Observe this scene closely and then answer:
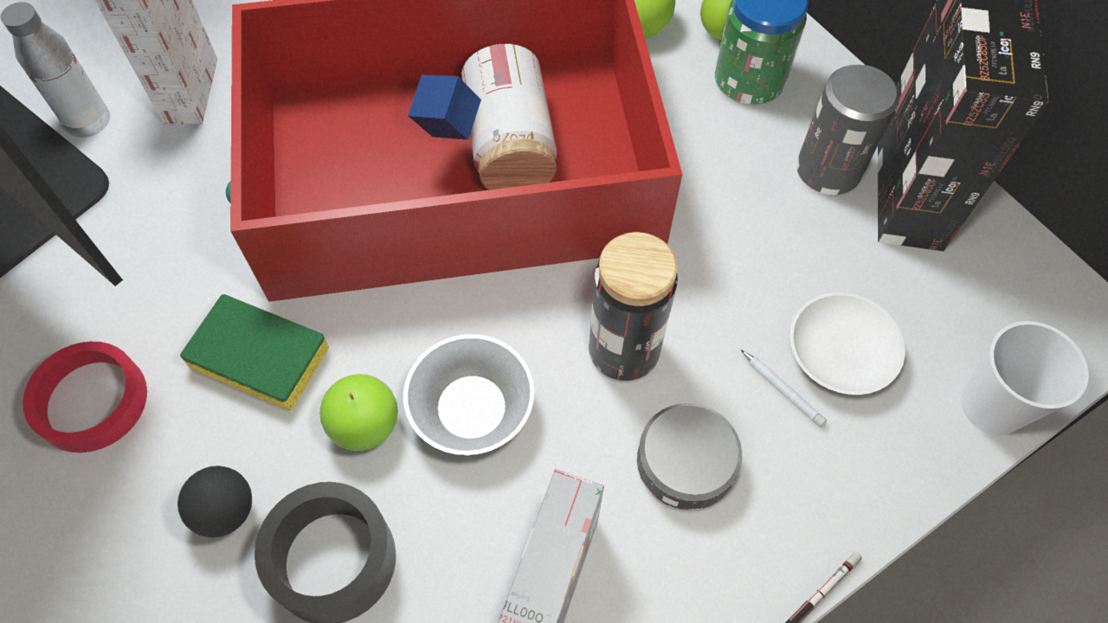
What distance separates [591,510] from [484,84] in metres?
0.43

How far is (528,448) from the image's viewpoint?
0.80m

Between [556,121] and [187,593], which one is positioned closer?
[187,593]

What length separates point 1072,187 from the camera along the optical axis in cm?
103.5

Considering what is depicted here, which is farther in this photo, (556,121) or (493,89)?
(556,121)

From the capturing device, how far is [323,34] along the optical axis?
92.4cm

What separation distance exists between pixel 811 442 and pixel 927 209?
0.24m

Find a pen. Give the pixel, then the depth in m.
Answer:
(785, 389), 0.821 m

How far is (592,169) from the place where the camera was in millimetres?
941

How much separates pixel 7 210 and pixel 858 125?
2.654 feet

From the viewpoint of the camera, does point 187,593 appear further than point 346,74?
No

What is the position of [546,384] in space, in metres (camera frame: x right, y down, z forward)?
(-0.007, 0.065, 0.832)

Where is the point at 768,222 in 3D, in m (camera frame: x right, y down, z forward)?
(0.211, -0.087, 0.916)

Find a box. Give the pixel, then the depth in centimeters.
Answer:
(958, 117), 74.1 centimeters

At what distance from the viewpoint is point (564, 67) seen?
3.301 ft

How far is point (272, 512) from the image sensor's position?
72.6 centimetres

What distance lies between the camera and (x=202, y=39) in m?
0.96

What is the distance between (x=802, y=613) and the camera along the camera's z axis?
2.399 ft

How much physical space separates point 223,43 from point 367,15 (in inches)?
8.33
